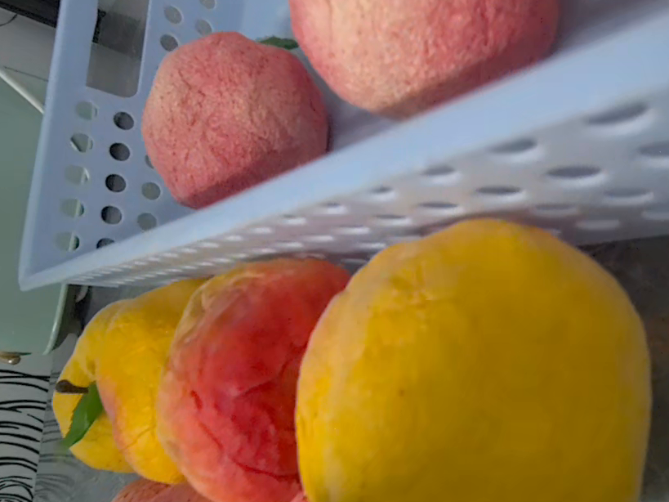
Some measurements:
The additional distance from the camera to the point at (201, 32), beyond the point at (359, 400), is 0.262 m.
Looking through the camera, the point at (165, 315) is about 0.216 m away.
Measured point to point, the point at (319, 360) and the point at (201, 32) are 0.287 m apart.
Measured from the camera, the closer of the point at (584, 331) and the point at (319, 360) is the point at (584, 331).
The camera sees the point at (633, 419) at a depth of 0.079 m.
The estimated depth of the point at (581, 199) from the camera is 0.084 m.
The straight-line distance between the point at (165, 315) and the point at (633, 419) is 0.171 m.
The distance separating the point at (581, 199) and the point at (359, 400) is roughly 0.047 m.
